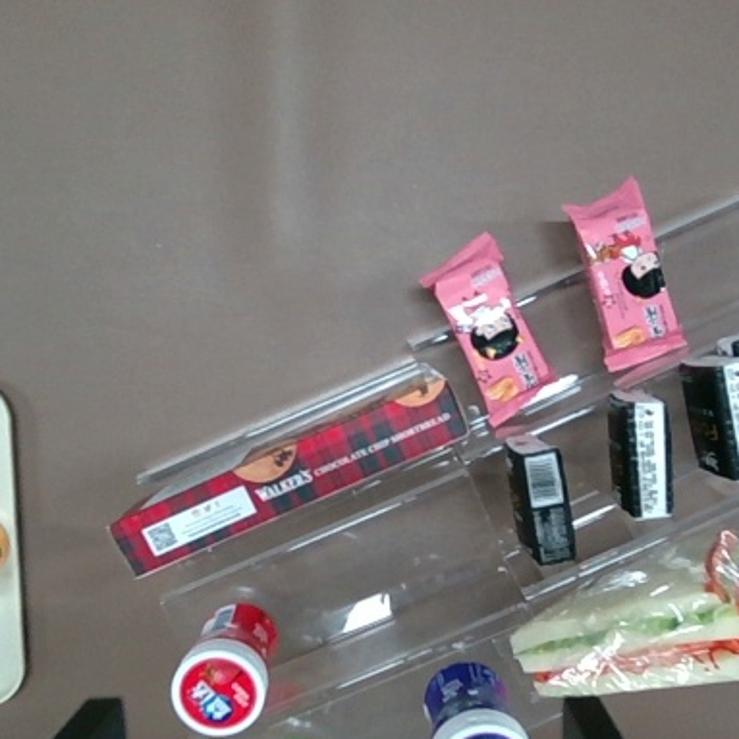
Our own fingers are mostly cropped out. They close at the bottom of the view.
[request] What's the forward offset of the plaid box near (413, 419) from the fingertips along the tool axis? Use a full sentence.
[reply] To be level with the plaid box near (413, 419), the gripper must still advance 0.324 m.
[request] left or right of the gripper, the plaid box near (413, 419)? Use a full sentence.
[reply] The lateral correction needed for the plaid box near (413, 419) is to the right.
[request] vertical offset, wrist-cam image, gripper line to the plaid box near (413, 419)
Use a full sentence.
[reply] The up/down move of the end effector in its own frame that lines it up with the plaid box near (413, 419) is 0.031 m up.
